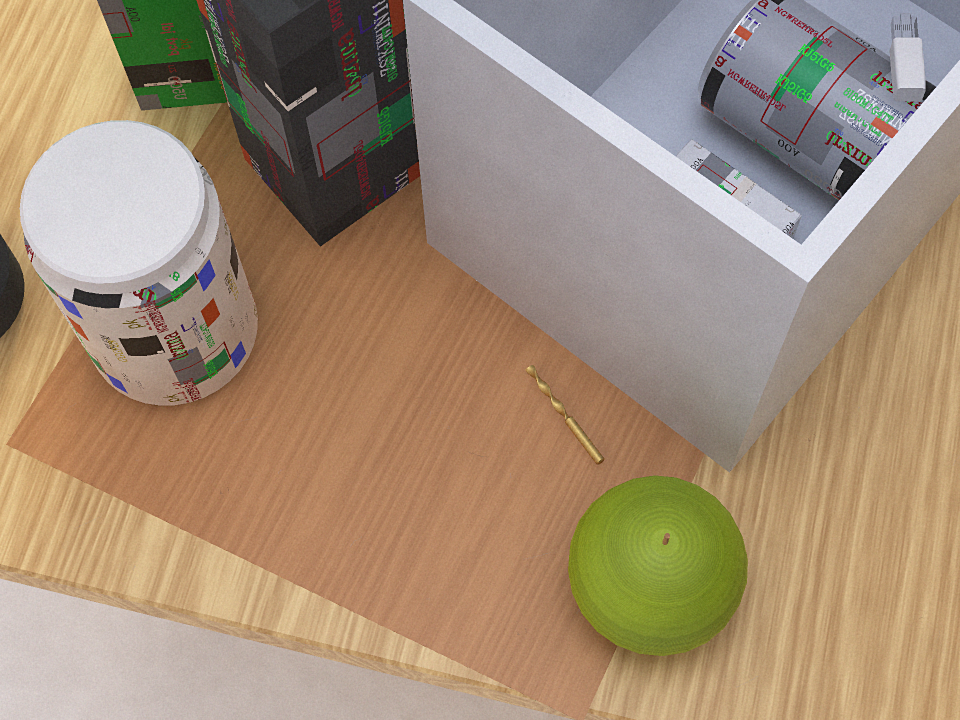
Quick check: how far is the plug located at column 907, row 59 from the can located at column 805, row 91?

0.05 m

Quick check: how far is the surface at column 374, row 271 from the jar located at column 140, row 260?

0.18 m

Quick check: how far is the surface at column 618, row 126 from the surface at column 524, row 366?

0.22 m

